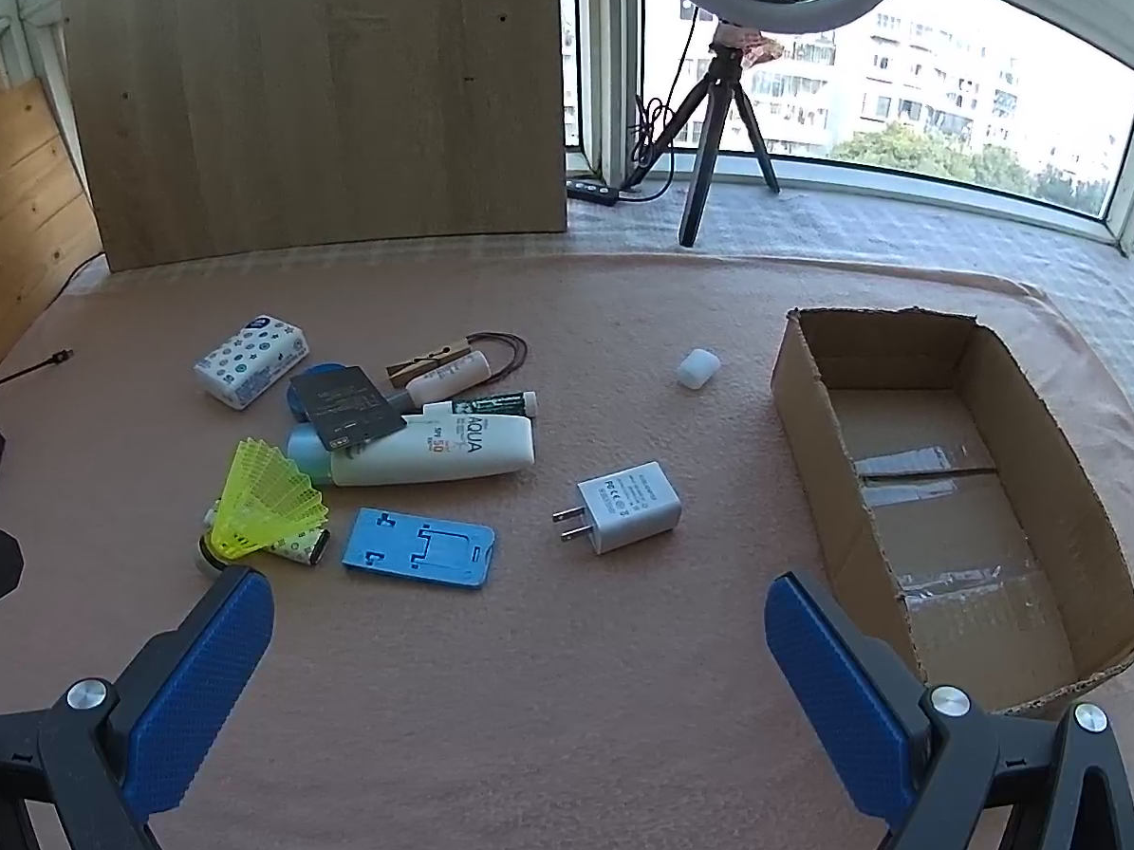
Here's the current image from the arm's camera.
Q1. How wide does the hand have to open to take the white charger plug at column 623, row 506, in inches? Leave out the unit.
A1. 1.5

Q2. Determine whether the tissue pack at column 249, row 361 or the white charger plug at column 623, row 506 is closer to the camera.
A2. white charger plug

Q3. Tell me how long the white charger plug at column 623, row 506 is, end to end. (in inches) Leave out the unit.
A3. 2.6

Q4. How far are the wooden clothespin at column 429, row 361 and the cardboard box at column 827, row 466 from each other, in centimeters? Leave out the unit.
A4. 25.8

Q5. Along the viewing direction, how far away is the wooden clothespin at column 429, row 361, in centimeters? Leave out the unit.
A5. 39.3

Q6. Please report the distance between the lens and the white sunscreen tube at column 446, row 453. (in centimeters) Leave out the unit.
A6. 32.0

